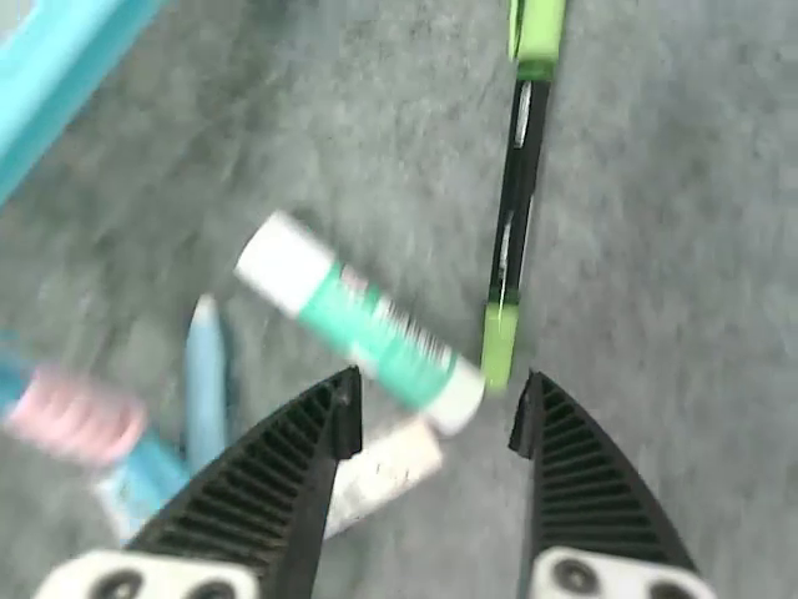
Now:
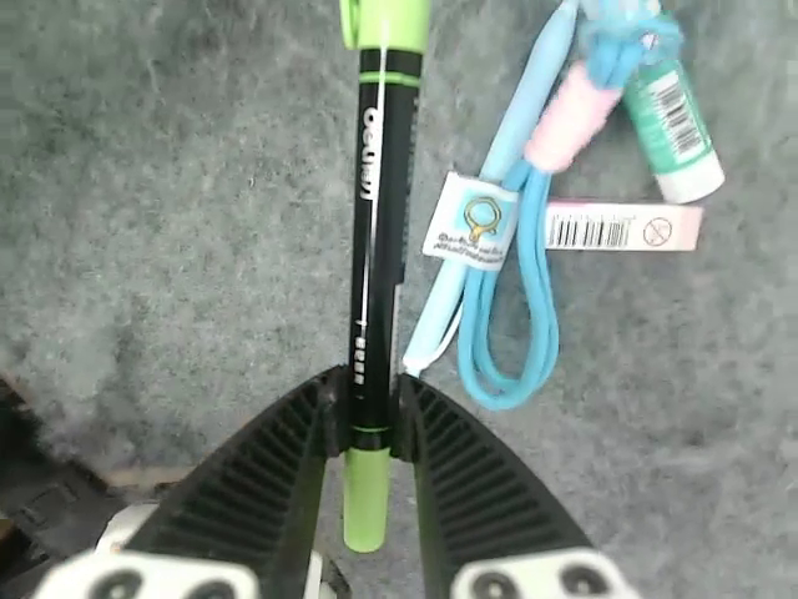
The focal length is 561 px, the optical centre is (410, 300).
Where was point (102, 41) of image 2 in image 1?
out of view
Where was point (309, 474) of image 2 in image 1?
on the gripper
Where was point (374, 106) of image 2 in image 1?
moved
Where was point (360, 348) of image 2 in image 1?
moved
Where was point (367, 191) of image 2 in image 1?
moved
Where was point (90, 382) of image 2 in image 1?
out of view
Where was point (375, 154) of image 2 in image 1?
moved
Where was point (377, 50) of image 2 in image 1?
moved
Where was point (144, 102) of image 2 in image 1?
out of view
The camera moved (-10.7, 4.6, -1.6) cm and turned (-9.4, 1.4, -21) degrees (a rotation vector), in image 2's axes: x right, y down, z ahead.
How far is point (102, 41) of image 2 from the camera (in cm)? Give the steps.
Match in image 1: out of view, so can't triangulate
Depth by eye ≈ 18.1 cm
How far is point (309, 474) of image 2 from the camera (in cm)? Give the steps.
Match in image 1: it moves with the camera, so can't triangulate
Depth by eye ≈ 10.1 cm
